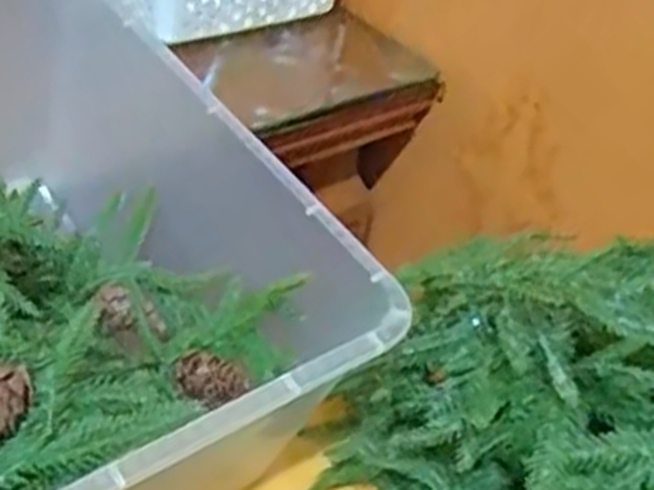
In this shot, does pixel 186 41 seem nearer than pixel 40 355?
No

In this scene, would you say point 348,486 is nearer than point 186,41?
Yes

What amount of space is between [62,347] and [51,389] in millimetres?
18

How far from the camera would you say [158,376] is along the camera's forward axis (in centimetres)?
44.8

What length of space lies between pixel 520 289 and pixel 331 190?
0.50 metres

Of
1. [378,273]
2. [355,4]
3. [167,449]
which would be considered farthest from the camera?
[355,4]

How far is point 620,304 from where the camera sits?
49.2 cm

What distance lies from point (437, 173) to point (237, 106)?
20.6 cm

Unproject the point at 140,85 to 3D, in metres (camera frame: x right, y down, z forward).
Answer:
(-0.118, -0.101, 0.603)

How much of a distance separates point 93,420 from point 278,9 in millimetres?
518

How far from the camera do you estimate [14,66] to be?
54.5 centimetres

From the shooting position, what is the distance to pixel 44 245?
1.535ft

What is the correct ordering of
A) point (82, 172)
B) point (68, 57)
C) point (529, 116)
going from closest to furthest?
point (68, 57), point (82, 172), point (529, 116)

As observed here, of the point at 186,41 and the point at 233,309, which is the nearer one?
the point at 233,309

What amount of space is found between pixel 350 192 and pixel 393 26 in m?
0.17

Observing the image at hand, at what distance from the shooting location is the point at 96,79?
58.3 cm

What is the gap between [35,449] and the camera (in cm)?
36.0

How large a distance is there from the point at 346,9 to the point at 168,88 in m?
0.29

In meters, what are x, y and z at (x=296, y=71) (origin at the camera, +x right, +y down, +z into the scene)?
(-0.025, -0.144, 0.797)

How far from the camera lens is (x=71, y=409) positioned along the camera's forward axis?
1.214 feet

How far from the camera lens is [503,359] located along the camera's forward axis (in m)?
0.44

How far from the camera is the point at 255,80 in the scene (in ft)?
2.53

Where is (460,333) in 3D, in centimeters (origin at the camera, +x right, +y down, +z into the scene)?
(6.0, 4.0, 45.2)
